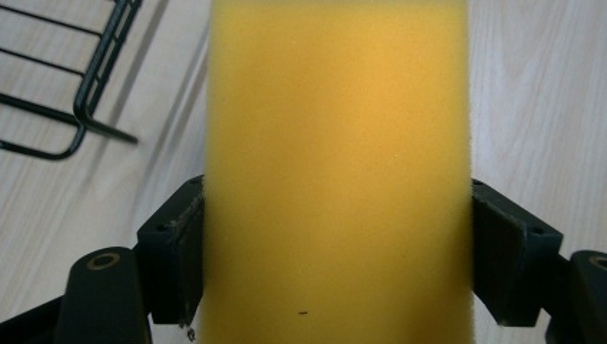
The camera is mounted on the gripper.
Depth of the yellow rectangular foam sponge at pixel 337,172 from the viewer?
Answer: The yellow rectangular foam sponge at pixel 337,172 lies at roughly 0.071 m from the camera.
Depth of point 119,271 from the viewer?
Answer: Point 119,271 lies at roughly 0.060 m from the camera.
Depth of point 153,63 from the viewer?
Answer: Point 153,63 lies at roughly 0.161 m from the camera.
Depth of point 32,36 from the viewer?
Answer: Point 32,36 lies at roughly 0.165 m from the camera.
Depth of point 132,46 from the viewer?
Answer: Point 132,46 lies at roughly 0.163 m from the camera.
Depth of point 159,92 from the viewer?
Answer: Point 159,92 lies at roughly 0.158 m from the camera.
